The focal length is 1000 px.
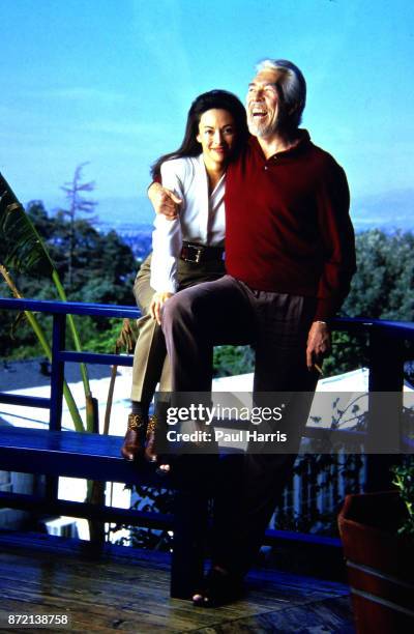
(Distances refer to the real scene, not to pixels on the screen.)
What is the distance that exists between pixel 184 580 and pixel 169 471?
305 millimetres

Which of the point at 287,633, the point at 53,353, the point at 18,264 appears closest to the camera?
the point at 287,633

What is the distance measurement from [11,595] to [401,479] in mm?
1104

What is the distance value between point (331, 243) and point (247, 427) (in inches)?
26.9

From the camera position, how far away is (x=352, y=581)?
217 cm

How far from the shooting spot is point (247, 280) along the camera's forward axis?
2539mm

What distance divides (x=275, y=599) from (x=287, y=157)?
3.82ft

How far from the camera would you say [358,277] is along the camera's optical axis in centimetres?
1482

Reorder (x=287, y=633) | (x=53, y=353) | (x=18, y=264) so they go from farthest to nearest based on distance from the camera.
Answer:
(x=18, y=264) > (x=53, y=353) > (x=287, y=633)

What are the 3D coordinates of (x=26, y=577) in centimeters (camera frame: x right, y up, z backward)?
(-50, -72, -278)

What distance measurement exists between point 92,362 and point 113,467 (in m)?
0.49

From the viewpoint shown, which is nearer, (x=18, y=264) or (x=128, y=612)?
(x=128, y=612)

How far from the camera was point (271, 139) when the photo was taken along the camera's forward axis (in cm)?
253

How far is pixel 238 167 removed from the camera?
257 centimetres

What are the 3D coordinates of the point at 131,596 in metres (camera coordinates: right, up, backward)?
(-0.20, -0.74, -2.66)

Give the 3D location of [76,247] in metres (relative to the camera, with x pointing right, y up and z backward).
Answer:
(-2.05, 1.09, -15.62)

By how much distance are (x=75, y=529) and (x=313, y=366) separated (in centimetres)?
580

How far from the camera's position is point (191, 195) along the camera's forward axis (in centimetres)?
261

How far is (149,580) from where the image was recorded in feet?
9.16

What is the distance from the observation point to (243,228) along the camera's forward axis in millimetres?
2537

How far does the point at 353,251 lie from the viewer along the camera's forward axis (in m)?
2.53

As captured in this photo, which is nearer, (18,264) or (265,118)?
(265,118)
